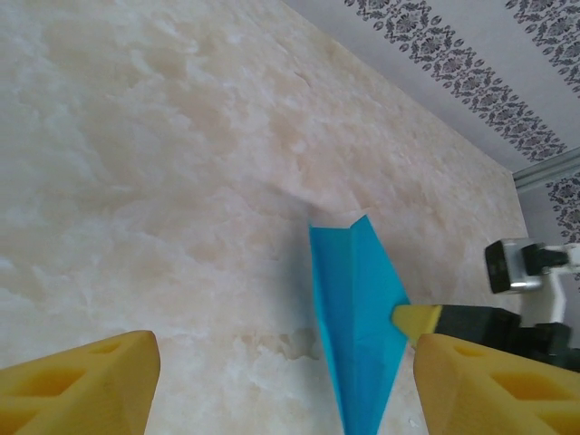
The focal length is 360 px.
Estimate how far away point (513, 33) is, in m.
0.525
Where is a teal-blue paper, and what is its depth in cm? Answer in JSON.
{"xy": [359, 289], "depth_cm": 27.7}
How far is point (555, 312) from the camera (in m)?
0.252
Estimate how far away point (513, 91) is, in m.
0.619
